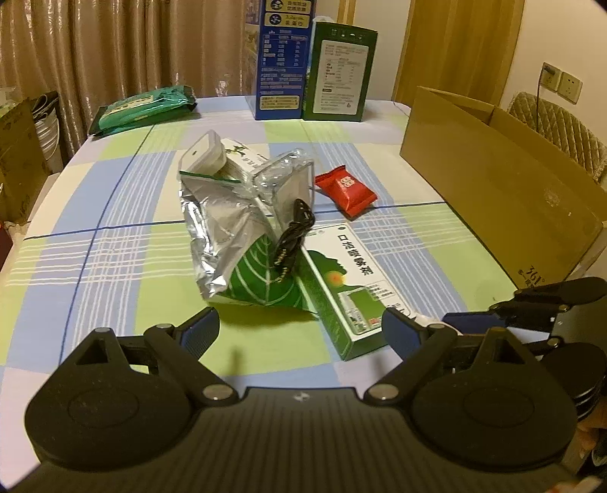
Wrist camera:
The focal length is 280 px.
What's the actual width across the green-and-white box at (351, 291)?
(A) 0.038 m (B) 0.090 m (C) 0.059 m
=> C
